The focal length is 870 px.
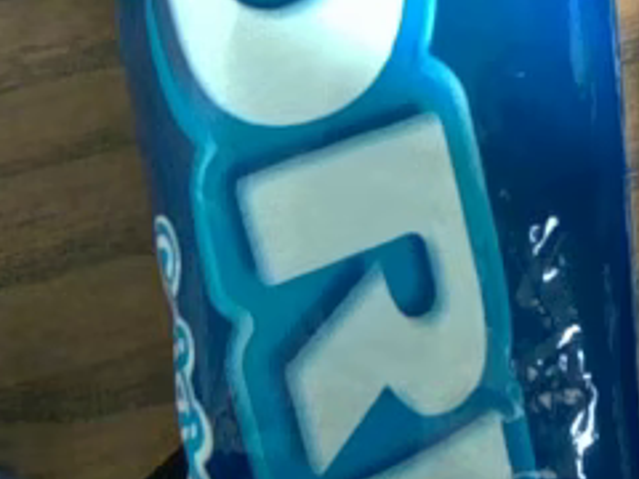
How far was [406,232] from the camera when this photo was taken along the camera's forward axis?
6.4 cm

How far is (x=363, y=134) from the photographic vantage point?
6.3 centimetres

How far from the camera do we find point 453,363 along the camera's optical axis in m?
0.065

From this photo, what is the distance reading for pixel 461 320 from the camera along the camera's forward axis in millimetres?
65

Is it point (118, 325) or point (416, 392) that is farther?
point (118, 325)

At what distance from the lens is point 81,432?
0.344 ft

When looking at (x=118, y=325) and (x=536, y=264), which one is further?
(x=118, y=325)

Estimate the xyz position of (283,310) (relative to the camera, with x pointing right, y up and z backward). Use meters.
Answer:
(-0.002, -0.005, -0.066)

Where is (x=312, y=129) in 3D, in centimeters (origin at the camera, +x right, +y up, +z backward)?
(0.0, 0.8, -6.3)

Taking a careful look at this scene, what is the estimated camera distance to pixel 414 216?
6.4cm

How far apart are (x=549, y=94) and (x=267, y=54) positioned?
0.070 feet

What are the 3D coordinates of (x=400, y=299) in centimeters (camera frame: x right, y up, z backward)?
(0.6, -0.4, -6.5)

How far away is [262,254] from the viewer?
2.57 inches

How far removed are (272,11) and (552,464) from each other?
1.59 inches

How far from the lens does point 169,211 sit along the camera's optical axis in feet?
0.225

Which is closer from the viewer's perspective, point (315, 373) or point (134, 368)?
point (315, 373)

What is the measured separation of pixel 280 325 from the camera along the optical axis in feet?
0.216

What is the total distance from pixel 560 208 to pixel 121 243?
56 millimetres

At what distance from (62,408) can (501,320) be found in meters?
0.060
